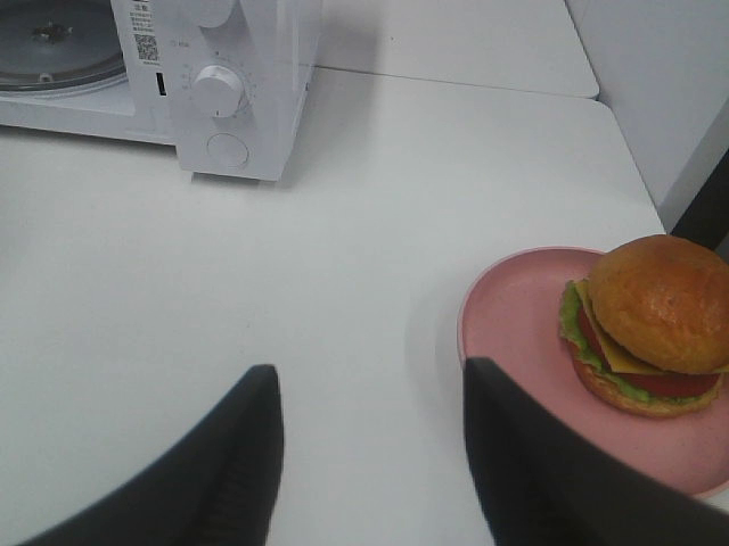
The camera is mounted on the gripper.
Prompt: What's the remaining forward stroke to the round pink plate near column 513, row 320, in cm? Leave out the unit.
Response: 29.2

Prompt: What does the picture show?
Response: Two dark gripper fingers are over a white surface, with a burger on a pink plate to the right and a pale appliance with round knobs at the upper left.

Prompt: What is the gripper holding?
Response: Nothing; its fingers are open and empty

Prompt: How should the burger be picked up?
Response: Gently, by the sides, without squashing it

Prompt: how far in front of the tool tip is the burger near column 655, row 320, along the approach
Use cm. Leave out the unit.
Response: 21.4

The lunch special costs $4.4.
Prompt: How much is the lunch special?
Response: The lunch special costs $4.4.

